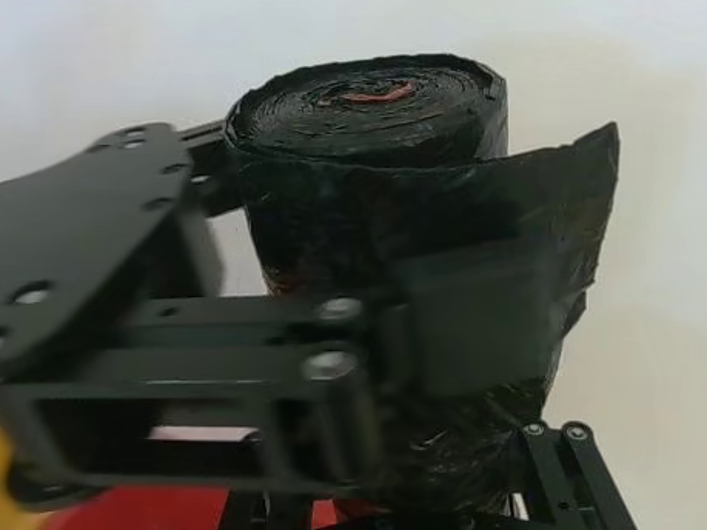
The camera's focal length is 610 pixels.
(1) Work out whether the surface at x=136, y=145 or the surface at x=201, y=459 is the more distant one.
(A) the surface at x=201, y=459 (B) the surface at x=136, y=145
Solution: (B)
(2) Looking at this photo, what's the depth of the surface at x=655, y=267?
(A) 0.468 m (B) 0.107 m (C) 0.224 m
Solution: (C)
(3) Tell me the distance from the viewpoint to the surface at x=111, y=364.
(A) 0.076 m (B) 0.136 m
Solution: (A)
(4) Quick one: depth of the surface at x=83, y=79?
(A) 0.296 m (B) 0.162 m
Solution: (A)
